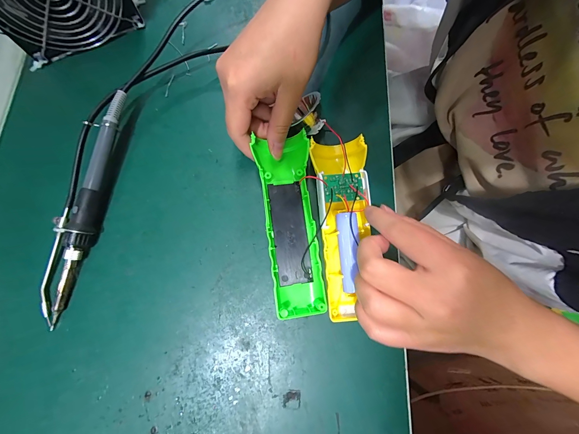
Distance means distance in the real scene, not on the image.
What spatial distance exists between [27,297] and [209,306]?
0.528 ft

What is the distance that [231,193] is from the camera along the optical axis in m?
0.255

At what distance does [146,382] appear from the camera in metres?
0.213

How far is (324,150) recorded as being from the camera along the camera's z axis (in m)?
0.259

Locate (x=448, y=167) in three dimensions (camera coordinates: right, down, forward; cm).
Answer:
(19.1, -6.0, 31.0)

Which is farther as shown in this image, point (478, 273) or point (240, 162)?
point (240, 162)

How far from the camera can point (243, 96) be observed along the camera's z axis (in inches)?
7.65

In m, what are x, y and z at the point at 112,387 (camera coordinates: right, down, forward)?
(-0.146, 0.140, 0.212)

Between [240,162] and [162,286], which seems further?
[240,162]

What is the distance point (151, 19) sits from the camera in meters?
0.301

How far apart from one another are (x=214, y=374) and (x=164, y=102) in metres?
0.270

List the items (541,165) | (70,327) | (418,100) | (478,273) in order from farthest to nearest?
(418,100), (70,327), (541,165), (478,273)

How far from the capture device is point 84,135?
0.771 ft

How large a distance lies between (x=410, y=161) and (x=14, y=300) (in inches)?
16.72

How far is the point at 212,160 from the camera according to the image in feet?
0.862

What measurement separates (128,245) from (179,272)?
5.4 cm

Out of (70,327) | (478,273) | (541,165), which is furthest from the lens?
(70,327)

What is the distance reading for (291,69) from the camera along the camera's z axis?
19.6cm

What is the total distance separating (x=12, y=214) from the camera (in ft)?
0.833

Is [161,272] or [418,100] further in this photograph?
[418,100]

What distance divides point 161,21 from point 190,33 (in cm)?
4.2

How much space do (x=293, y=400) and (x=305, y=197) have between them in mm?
171

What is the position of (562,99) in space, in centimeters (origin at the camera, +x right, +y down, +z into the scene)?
(18.3, -7.9, 17.2)
